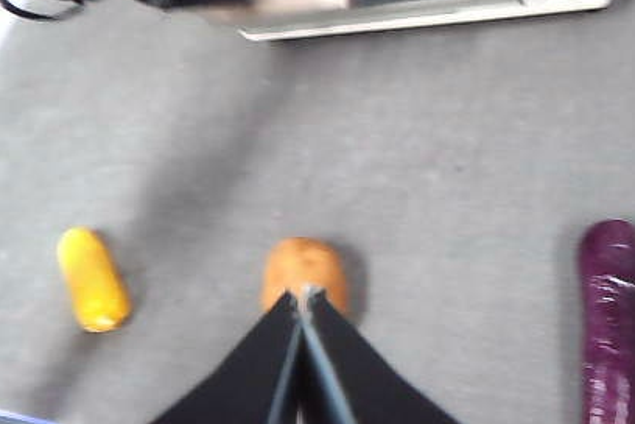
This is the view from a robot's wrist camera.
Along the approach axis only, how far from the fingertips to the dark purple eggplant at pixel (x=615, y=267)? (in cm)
It's 26 cm.

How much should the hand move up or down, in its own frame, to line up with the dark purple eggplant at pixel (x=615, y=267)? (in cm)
You'd move 14 cm down.

